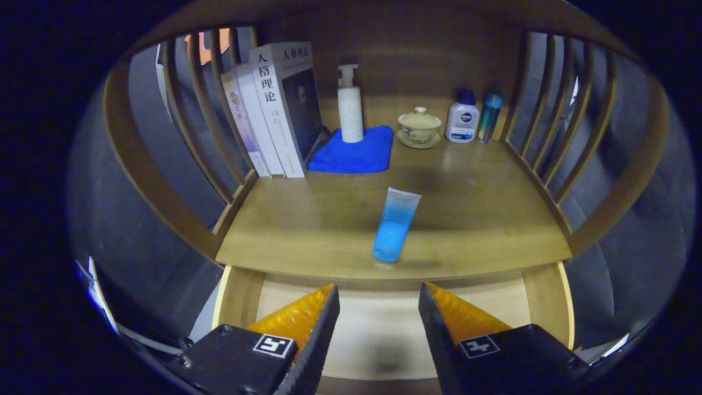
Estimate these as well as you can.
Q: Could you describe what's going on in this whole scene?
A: A gripper with two orange-lined fingers faces a wooden shelf with slatted sides and an open drawer below it. On the shelf are some upright books, a white pump bottle on a blue cloth, a small lidded pot and two other bottles. A blue tube stands by itself nearer the front.
Q: Compare the depth of the spot at pixel (484, 140) and the counter stand books located at (279, 108). Which is farther? Answer in JSON.
A: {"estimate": "spot at pixel (484, 140)"}
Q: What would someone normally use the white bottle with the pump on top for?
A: It is normally used to dispense a liquid such as soap or lotion by pressing the pump.
Q: Tell me how far it is between the lidded tea cup located at (420, 126) and the slim teal bottle located at (490, 117). Measure in centimeters. Answer in JSON.
A: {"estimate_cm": 17.8}
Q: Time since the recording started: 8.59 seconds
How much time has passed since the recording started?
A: 8.59 seconds
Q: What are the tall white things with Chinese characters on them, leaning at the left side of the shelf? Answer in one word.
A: Books
Q: Judge whether the white pump bottle located at (350, 105) lies more than 60 centimeters away from the camera. Answer in JSON.
A: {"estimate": false}
Q: What's farther from the viewpoint: the blue tube located at (396, 225) or the lidded tea cup located at (420, 126)? Answer in JSON.
A: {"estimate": "lidded tea cup"}
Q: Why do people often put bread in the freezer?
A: Freezing bread slows staling and mould, so it keeps for longer.
